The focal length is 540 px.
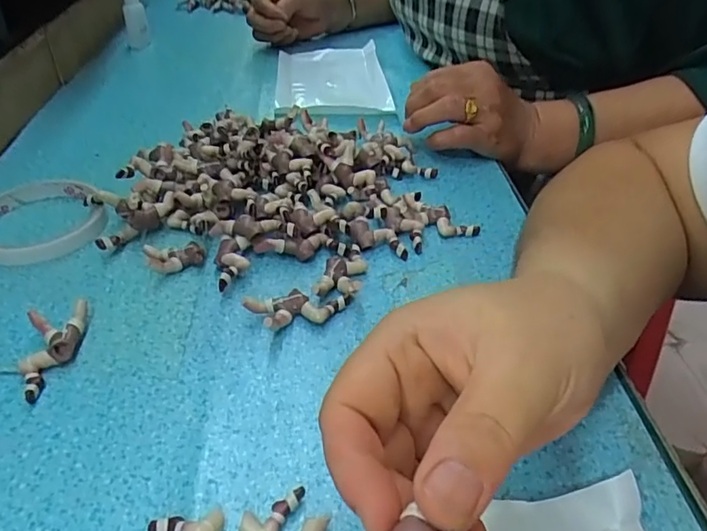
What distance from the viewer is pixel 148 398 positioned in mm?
268

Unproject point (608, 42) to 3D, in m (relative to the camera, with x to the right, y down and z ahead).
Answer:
(0.224, -0.195, 0.476)

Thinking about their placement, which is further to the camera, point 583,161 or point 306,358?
point 583,161

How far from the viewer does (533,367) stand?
15.6 cm

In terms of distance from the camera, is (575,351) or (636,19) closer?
(575,351)

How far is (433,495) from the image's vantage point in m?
0.132

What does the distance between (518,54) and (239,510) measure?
0.449 meters

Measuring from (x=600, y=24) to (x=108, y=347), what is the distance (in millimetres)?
463

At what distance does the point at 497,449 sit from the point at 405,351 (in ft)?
0.137

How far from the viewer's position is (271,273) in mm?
343

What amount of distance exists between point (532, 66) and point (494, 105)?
0.117 m

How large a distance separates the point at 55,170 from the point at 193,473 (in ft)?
1.028

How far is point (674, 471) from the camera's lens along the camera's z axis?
244mm

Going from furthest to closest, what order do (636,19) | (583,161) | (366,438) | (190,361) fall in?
1. (636,19)
2. (583,161)
3. (190,361)
4. (366,438)

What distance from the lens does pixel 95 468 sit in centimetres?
23.9

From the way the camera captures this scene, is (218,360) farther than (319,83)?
No

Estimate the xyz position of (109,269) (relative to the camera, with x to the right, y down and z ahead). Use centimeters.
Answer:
(-15.4, 0.2, 34.3)

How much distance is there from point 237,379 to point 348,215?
14.0 centimetres

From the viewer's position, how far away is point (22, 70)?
20.30 inches

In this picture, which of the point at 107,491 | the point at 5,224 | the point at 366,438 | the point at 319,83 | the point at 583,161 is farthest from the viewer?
the point at 319,83

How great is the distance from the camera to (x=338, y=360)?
29.0cm

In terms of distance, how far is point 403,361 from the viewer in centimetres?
17.0

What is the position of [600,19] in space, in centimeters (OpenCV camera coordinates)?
(21.2, -21.1, 46.6)
